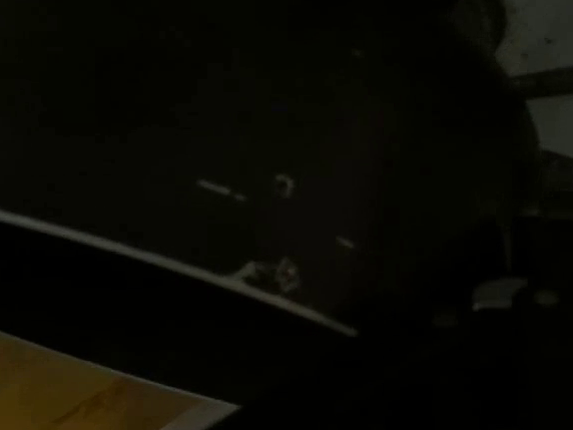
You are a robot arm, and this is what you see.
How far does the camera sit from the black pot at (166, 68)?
5.0 in

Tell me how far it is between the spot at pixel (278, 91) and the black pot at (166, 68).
0.7 in

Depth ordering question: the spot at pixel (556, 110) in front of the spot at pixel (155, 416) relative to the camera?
Yes

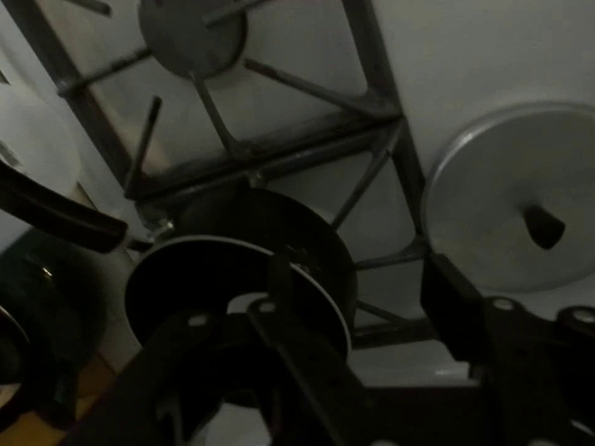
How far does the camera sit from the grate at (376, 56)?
13.0 in

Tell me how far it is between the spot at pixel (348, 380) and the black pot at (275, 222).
9.8 in

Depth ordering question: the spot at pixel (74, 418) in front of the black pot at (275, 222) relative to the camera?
No

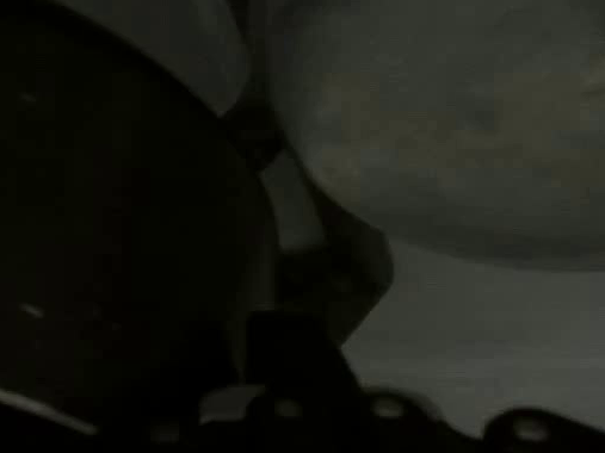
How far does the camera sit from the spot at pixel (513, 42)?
7.1 in

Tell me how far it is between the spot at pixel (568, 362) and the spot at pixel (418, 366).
2.2 in

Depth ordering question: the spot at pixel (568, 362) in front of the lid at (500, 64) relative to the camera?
No

